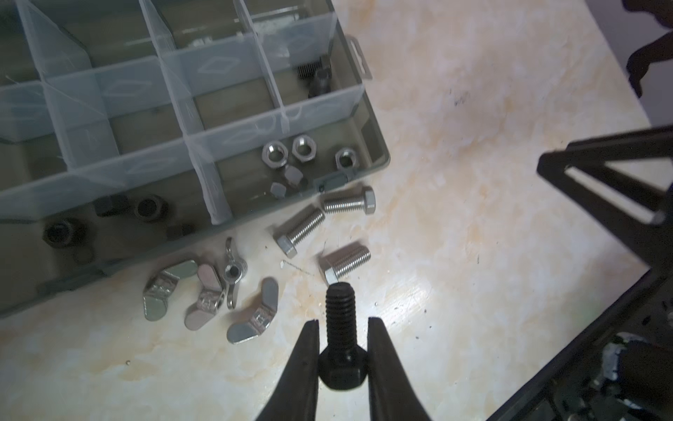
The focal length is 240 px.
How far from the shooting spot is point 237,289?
8.32 inches

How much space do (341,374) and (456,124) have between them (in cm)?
28.3

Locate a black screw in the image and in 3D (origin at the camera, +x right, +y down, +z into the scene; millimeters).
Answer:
[342, 371], at (2, 53, 80)

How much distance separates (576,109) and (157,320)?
535 millimetres

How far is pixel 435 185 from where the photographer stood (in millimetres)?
265

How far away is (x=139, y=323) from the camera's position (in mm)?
200

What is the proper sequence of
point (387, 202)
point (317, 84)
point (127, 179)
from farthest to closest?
point (387, 202) → point (317, 84) → point (127, 179)

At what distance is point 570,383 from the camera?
0.833 feet

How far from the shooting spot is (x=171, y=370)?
0.658 ft

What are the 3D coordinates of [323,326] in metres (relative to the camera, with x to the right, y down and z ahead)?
(-0.014, 0.110, 0.227)

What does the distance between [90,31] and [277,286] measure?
0.26 m

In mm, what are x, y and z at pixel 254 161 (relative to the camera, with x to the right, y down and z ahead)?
(-81, -39, 230)

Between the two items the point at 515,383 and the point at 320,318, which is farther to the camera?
the point at 515,383

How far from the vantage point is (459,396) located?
0.797 feet

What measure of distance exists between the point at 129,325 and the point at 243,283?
0.312 ft

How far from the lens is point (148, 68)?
0.18 m

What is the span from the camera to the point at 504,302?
26.4 cm

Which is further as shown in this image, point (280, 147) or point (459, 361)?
point (459, 361)

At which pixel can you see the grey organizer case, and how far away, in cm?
(379, 146), 21.2 cm
